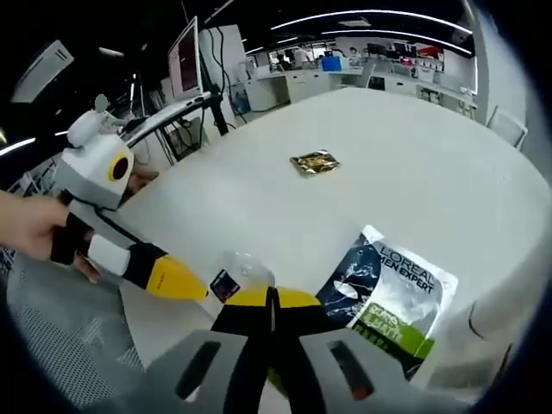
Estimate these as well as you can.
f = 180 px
### Pixel (203, 201) and pixel (196, 154): which of them is farther from the lens?
pixel (196, 154)

### Pixel (184, 62) and pixel (246, 94): which of them is farther from the lens?
pixel (246, 94)

### Pixel (263, 131) and pixel (258, 108): which of them is farther from the lens?
pixel (258, 108)

### Judging from the image, how far is pixel (258, 108) from pixel (162, 332) in centimetres? Digits only.
361.0

### depth of pixel (162, 332)
In centimetres, please. Digits only.
12.3

